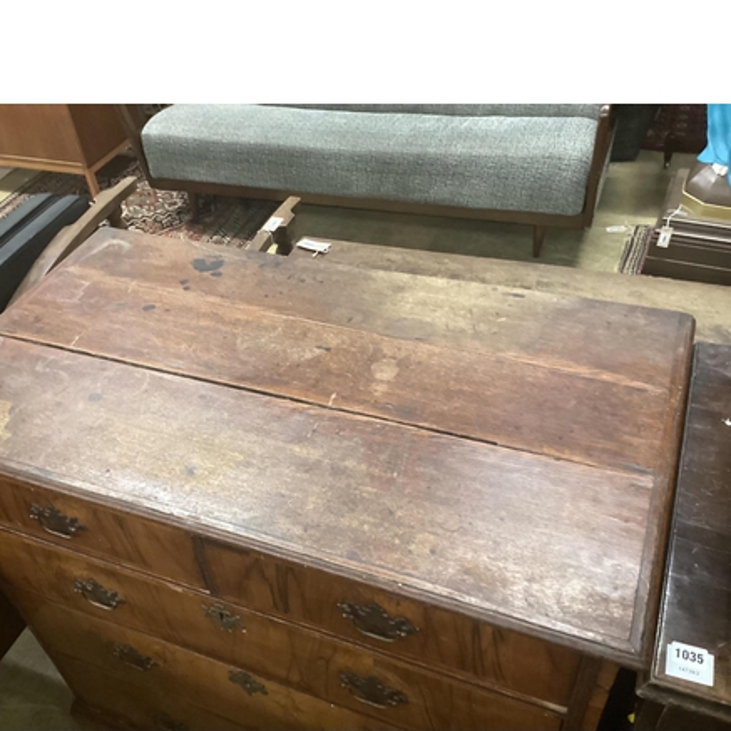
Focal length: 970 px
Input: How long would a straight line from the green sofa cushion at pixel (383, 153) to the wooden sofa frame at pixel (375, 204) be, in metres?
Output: 0.253
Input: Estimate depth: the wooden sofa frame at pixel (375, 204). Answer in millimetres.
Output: 4170
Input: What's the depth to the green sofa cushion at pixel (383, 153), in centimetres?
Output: 398.8
